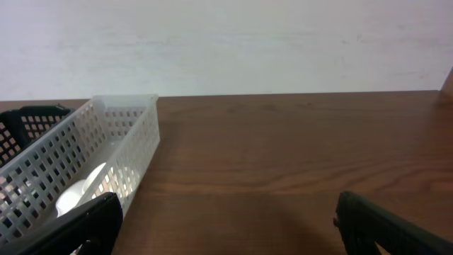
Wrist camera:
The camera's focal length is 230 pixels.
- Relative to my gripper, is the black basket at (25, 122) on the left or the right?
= left
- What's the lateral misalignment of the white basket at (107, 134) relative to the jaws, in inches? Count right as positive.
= -8.7
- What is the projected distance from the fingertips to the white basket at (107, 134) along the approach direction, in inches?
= 12.2
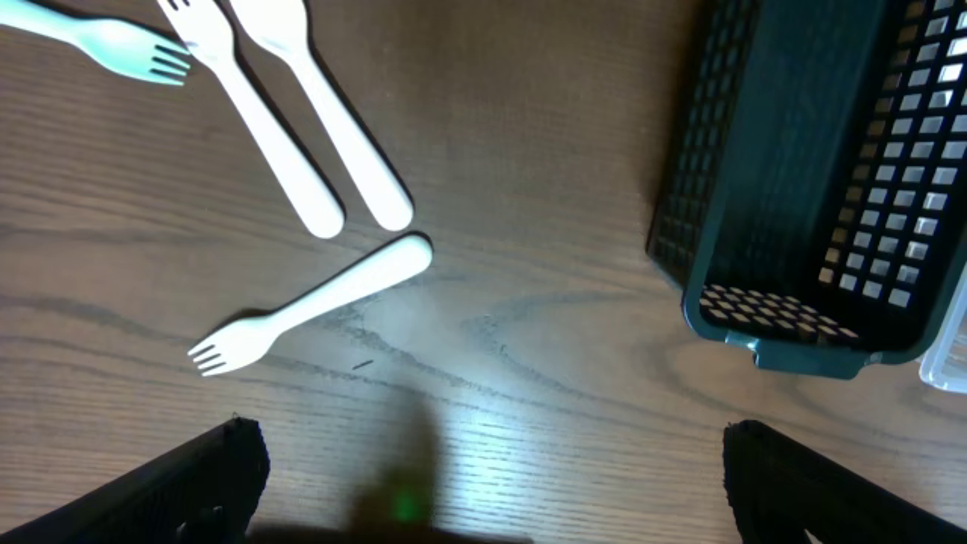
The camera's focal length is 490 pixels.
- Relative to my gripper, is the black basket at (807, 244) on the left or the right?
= right
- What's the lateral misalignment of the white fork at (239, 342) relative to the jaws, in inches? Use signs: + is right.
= -5.8
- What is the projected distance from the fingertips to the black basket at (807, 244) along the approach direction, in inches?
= 8.2
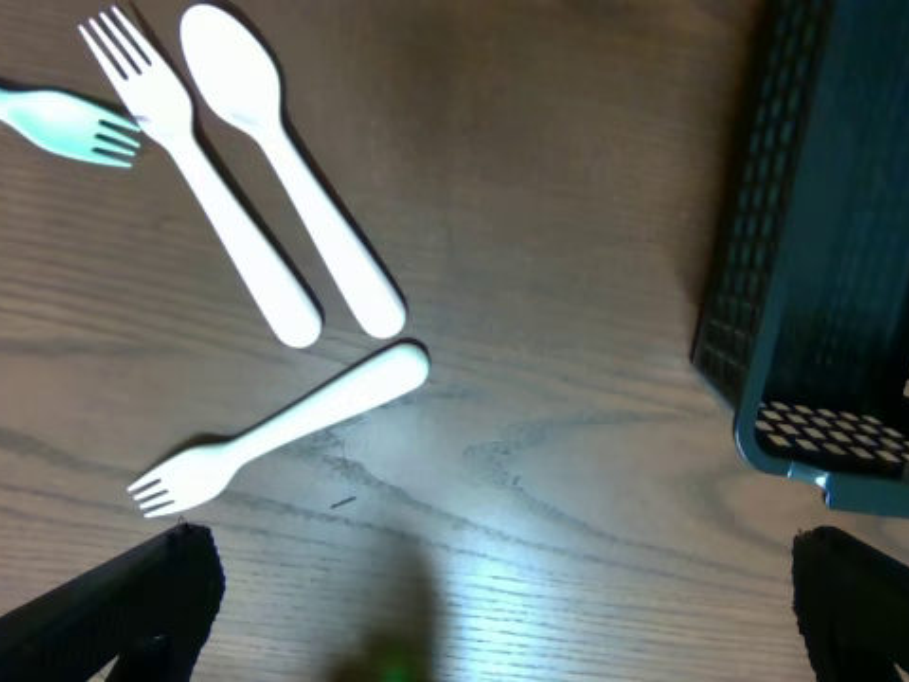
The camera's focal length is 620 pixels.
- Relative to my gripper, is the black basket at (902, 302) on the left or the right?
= right
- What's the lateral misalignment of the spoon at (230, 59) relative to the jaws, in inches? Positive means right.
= -4.5
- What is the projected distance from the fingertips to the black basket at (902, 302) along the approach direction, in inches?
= 8.4
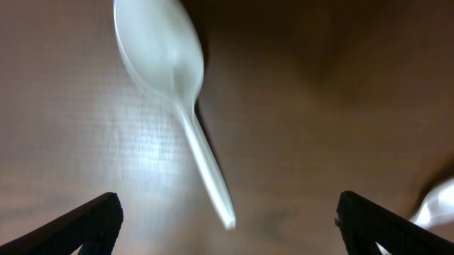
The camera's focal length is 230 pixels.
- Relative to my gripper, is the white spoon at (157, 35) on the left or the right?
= left
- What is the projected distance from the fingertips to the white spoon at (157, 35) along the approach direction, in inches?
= 2.2
